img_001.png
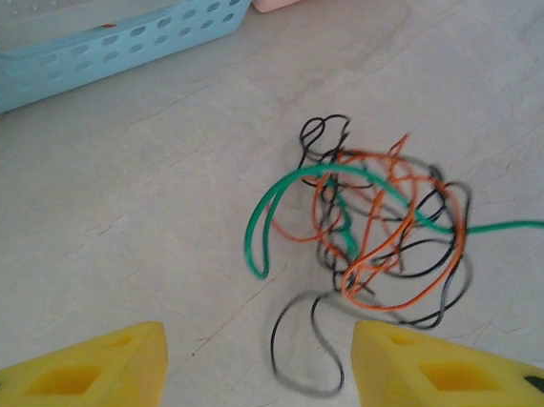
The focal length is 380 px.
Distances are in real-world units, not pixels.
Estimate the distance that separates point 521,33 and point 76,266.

Roughly 0.408 metres

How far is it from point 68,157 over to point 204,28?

Roughly 0.105 metres

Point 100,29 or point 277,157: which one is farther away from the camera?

Point 277,157

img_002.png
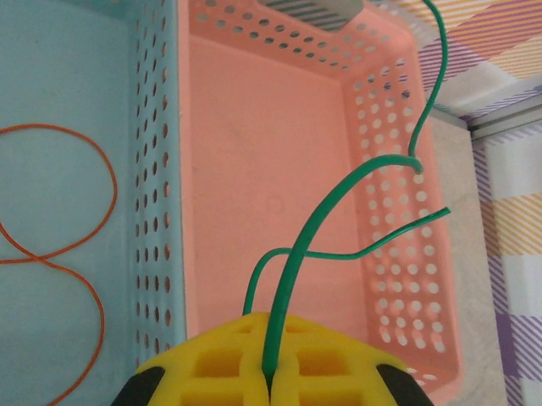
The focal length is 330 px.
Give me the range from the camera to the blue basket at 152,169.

Roughly 0.175 metres

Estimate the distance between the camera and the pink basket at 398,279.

Roughly 0.287 metres

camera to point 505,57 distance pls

Roughly 0.375 metres

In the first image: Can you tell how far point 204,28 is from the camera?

Roughly 0.214 metres

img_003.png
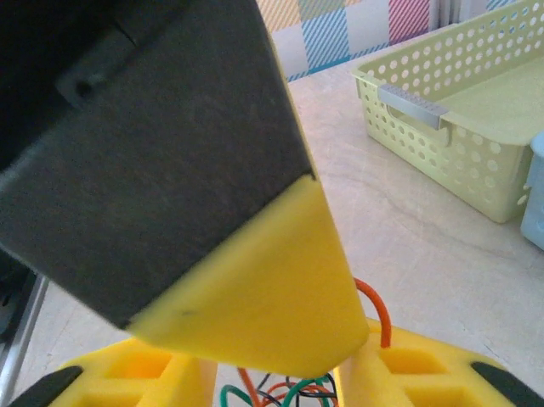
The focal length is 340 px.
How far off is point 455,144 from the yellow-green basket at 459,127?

Roughly 0.021 metres

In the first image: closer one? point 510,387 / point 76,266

Point 510,387

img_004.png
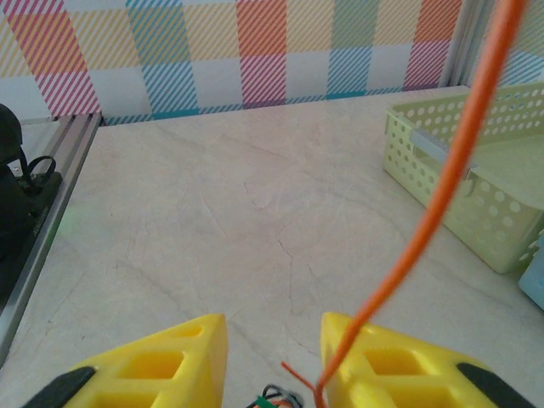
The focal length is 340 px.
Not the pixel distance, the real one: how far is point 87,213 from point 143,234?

Roughly 0.083 metres

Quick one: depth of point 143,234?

Roughly 0.347 metres

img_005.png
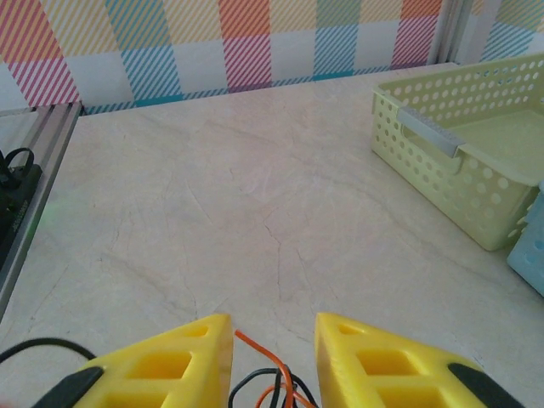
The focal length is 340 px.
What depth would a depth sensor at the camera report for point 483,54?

Roughly 0.627 metres

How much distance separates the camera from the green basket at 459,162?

Roughly 0.285 metres

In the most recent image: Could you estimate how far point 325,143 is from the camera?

Roughly 0.444 metres

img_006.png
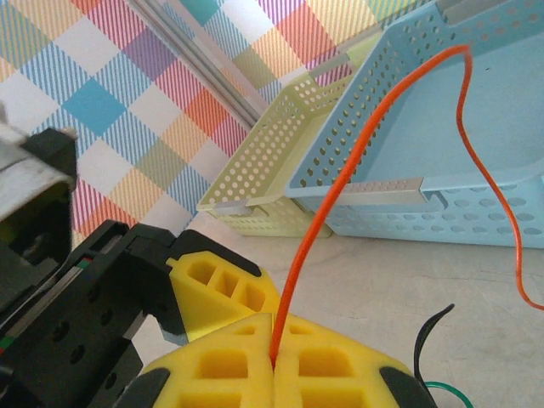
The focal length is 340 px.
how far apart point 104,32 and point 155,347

Roughly 0.630 metres

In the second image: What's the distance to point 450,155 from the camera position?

Roughly 0.449 metres

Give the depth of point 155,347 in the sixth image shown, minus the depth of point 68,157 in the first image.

0.281 metres

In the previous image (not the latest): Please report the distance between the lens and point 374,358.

Roughly 0.070 metres

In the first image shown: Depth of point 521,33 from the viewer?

Roughly 0.345 metres

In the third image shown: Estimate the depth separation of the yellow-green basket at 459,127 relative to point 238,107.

Roughly 0.197 metres

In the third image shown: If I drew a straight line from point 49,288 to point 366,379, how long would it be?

Roughly 0.374 metres

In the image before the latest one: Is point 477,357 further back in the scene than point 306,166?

No

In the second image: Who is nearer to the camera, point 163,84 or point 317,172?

Point 163,84

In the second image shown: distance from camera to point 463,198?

Roughly 0.450 metres

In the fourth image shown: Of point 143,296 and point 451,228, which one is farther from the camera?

Point 451,228

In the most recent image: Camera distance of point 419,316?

Roughly 0.241 metres

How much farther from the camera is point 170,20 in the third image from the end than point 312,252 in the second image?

0.259 metres

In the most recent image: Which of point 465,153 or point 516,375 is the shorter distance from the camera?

Point 516,375

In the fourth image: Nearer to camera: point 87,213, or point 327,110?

Point 87,213

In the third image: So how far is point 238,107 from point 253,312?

Roughly 0.028 metres

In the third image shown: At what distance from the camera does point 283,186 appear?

Roughly 0.044 metres

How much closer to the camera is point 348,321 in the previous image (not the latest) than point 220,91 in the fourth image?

0.550 metres

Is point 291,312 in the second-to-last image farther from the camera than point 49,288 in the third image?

No

